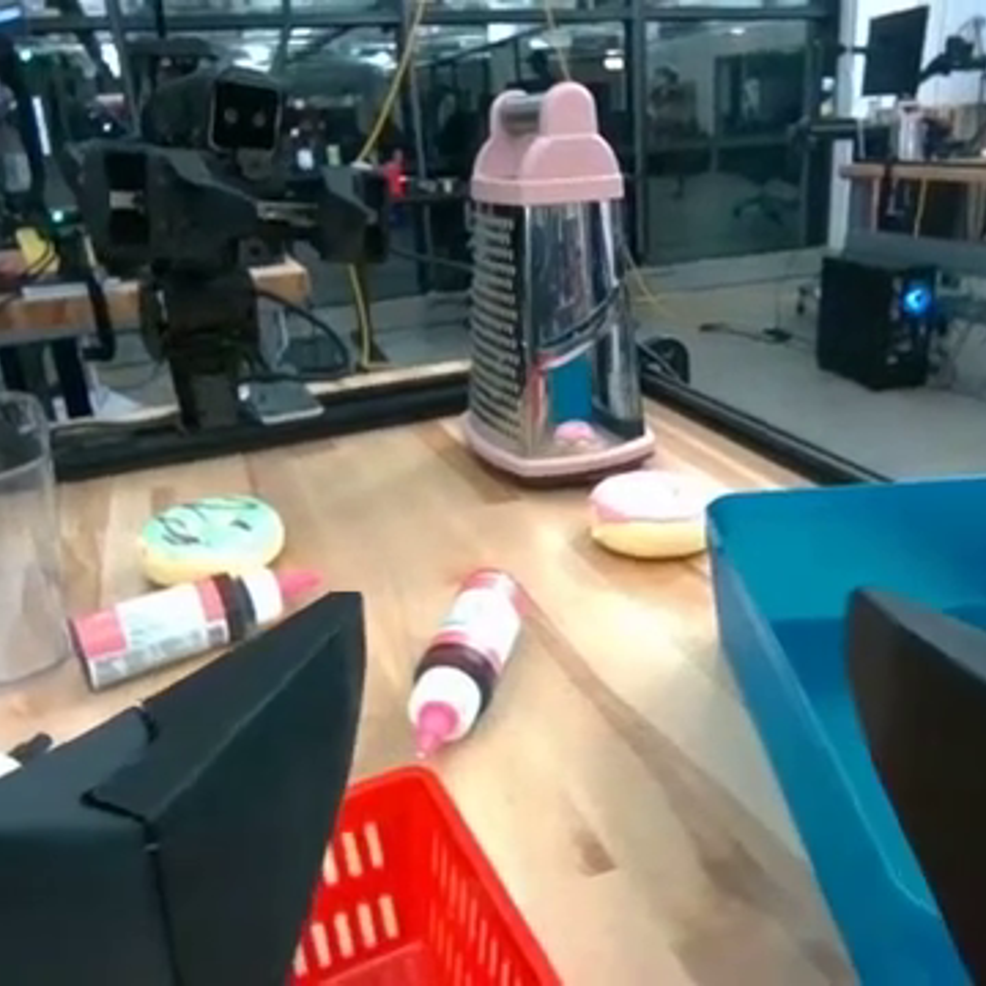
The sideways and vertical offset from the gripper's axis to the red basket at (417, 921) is 50 mm to the left and 166 mm down.
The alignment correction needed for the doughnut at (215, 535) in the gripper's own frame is 200 mm to the left and 150 mm down.
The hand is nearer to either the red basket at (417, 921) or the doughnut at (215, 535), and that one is the red basket.
